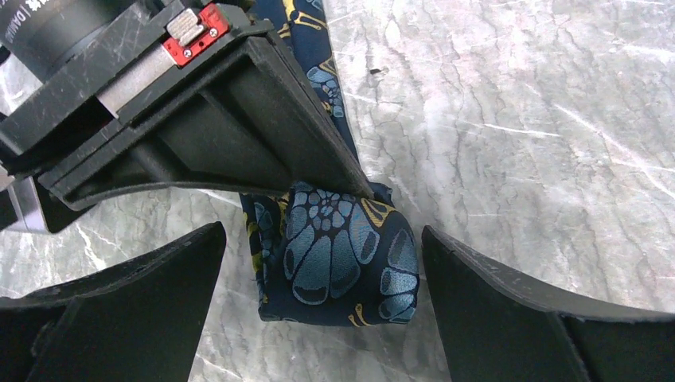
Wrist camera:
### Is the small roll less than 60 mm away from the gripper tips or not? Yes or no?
Yes

